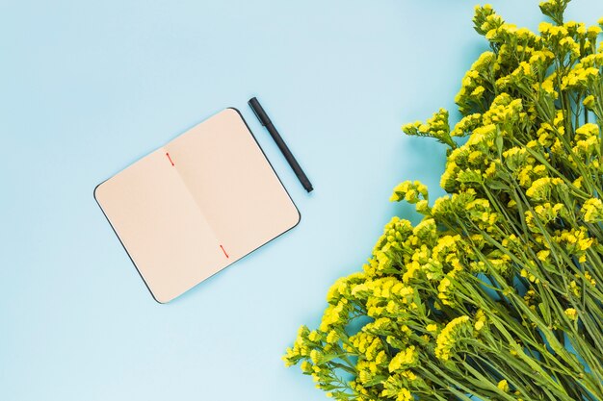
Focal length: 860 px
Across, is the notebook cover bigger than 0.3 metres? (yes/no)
no
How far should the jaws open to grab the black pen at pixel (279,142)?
The estimated width of the black pen at pixel (279,142) is 0.009 metres.
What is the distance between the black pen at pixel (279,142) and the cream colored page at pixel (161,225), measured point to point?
Between the black pen at pixel (279,142) and the cream colored page at pixel (161,225), the distance is 0.164 metres.
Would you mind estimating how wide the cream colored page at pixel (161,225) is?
The span of the cream colored page at pixel (161,225) from edge to edge is 0.095 metres.
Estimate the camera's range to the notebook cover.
The depth of the notebook cover is 0.973 metres.
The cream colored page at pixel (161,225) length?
Lengthwise, the cream colored page at pixel (161,225) comes in at around 0.152 metres.
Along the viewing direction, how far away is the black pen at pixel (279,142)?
From where the picture was taken, the black pen at pixel (279,142) is about 0.973 metres away.
